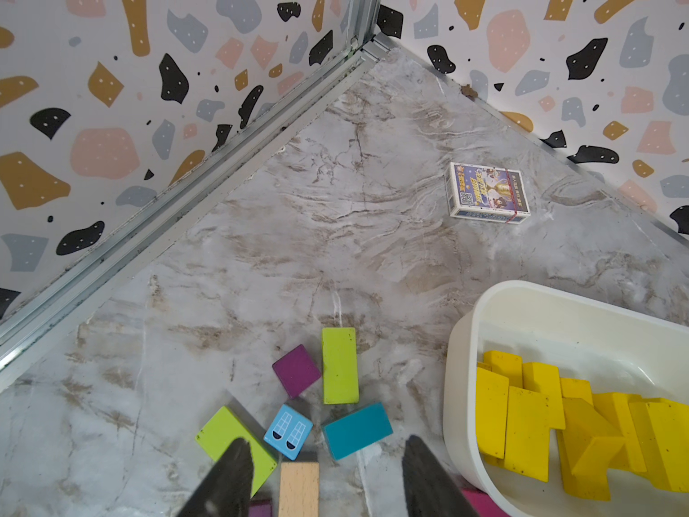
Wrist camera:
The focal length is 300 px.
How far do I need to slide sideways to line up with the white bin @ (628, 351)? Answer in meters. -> That's 0.285 meters to the right.
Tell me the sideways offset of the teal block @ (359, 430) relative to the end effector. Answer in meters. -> Something like 0.023 meters to the right.
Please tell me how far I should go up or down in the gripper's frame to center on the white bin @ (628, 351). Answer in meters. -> You'd move 0.097 meters down.
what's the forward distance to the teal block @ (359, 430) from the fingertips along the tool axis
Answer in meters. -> 0.095 meters more.
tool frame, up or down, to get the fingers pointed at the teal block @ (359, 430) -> Shift down.
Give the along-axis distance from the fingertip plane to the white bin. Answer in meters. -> 0.165 meters ahead.
